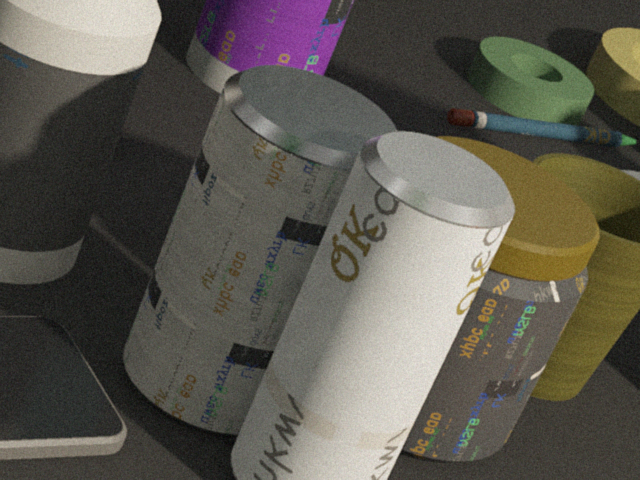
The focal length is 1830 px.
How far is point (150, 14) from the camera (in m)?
0.666
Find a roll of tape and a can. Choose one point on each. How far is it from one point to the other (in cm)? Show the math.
Roll of tape: at (529, 81), depth ≈ 102.5 cm
Can: at (244, 241), depth ≈ 61.7 cm
Gap in the image plane ≈ 16.8 cm
Depth gap = 102.5 - 61.7 = 40.8 cm
Total distance = √(gap in the image plane² + depth gap²) = √(16.8² + 40.8²) = 44.1 cm
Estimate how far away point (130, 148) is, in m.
0.824
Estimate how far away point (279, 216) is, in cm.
61.0
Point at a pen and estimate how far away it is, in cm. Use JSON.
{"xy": [537, 128], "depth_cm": 100.5}
